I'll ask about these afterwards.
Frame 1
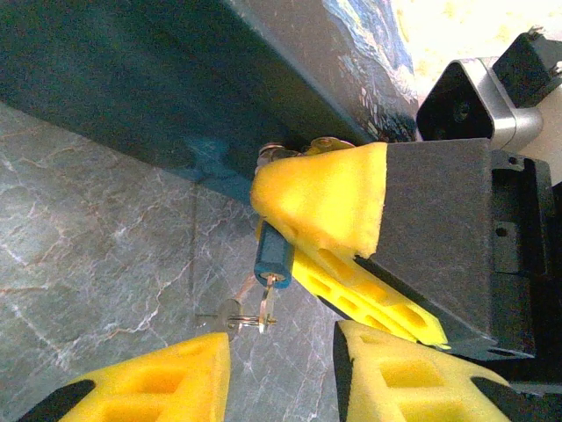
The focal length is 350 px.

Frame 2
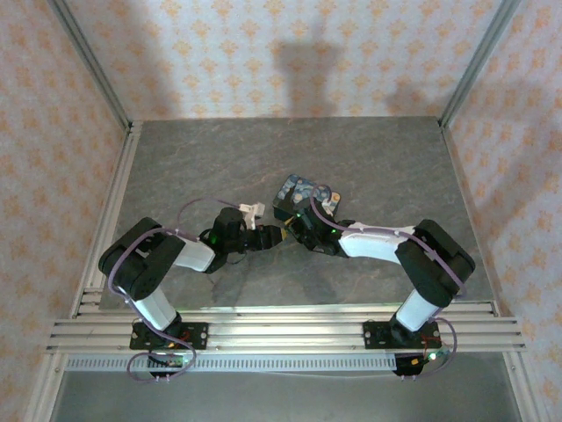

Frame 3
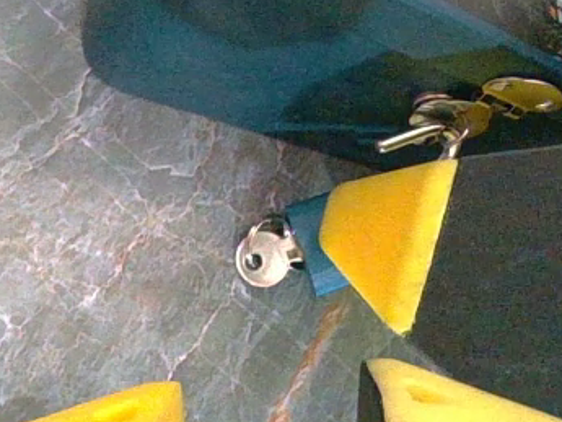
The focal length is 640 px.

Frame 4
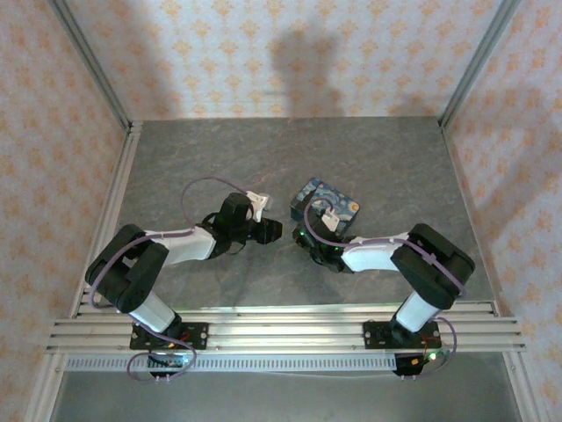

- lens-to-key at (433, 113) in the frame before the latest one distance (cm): 15
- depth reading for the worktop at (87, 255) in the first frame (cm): 11
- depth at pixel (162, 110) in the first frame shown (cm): 10
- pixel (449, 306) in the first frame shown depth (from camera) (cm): 8
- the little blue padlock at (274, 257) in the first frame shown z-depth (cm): 10
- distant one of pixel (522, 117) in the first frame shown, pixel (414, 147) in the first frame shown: pixel (522, 117) in the first frame shown
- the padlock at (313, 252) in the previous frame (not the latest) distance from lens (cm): 16
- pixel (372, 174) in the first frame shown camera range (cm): 9
